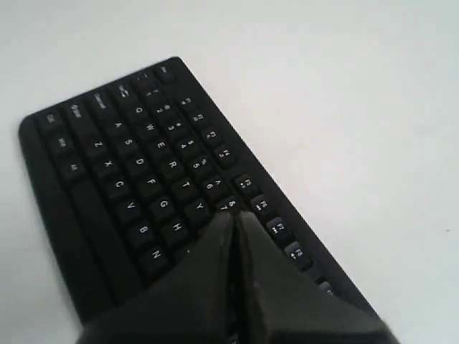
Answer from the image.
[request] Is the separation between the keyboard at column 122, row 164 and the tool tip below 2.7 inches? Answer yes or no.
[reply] No.
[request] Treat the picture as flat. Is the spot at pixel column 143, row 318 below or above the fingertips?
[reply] Below.
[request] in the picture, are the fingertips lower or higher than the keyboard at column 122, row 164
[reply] Lower.
